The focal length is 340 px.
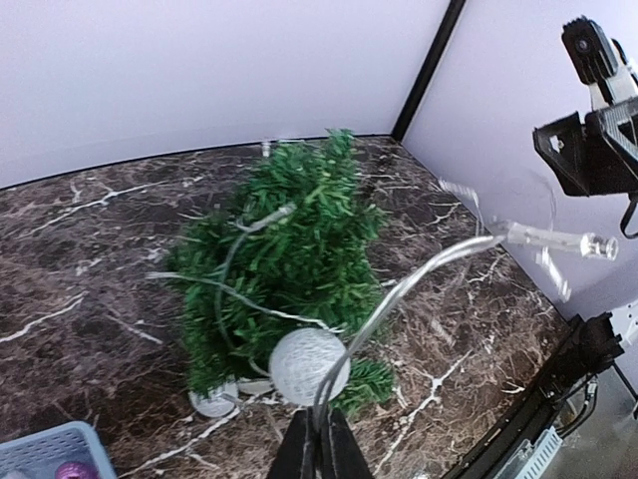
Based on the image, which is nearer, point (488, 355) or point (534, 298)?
point (488, 355)

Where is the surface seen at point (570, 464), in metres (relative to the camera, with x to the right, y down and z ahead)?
(0.436, 0.374, 0.369)

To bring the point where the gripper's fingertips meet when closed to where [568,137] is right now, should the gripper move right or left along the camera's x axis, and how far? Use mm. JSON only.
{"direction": "right", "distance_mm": 209}

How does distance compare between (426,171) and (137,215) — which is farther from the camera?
(426,171)

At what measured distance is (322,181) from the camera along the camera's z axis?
195mm

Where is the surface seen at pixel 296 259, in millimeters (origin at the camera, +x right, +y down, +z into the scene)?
(-8, 11, 203)

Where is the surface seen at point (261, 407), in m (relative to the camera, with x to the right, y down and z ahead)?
(-0.057, 0.194, 0.364)

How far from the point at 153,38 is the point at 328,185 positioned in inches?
19.76

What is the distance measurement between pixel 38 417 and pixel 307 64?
78.0 centimetres

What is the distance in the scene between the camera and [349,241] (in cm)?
22.2

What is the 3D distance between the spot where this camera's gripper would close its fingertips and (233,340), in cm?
13.6

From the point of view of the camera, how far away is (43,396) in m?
0.284

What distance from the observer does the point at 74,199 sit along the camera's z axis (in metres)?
0.490

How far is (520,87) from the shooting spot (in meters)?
0.651

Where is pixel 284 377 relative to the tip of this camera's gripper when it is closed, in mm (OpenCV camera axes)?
(-18, 28, 101)

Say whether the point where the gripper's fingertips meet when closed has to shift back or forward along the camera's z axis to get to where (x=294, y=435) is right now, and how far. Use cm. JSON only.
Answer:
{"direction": "back", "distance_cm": 1.7}

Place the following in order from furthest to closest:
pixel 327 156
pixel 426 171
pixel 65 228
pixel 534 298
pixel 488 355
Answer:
pixel 426 171, pixel 534 298, pixel 488 355, pixel 65 228, pixel 327 156

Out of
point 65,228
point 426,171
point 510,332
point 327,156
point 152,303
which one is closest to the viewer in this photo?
point 327,156

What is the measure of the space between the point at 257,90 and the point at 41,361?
2.057 feet

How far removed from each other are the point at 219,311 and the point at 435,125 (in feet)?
2.896

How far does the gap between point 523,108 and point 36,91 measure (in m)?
1.005

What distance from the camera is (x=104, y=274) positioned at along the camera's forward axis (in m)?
0.419

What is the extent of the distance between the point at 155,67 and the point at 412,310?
2.003ft

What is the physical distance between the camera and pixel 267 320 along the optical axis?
8.23 inches

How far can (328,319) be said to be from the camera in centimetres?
20.9

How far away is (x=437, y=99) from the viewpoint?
2.848ft

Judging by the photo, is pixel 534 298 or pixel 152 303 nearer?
pixel 152 303
